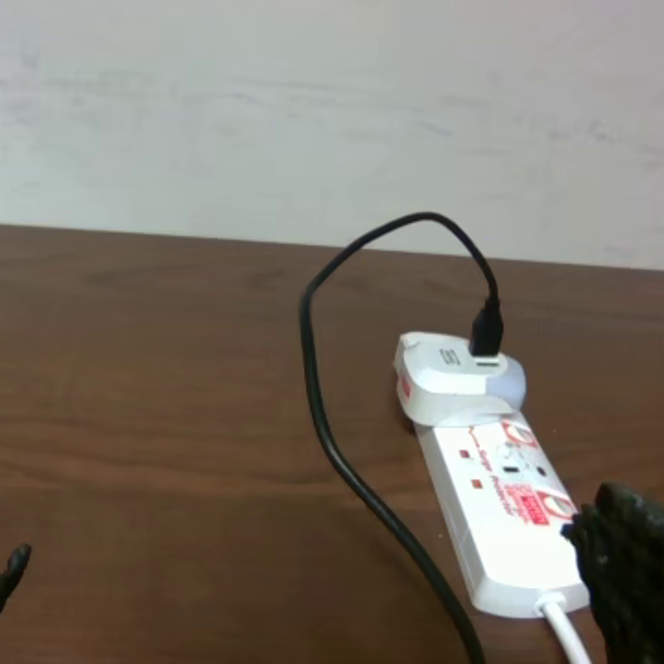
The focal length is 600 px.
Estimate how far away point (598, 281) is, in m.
0.577
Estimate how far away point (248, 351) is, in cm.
43.4
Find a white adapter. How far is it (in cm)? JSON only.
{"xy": [508, 508], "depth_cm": 29.2}
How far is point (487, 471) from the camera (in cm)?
31.4
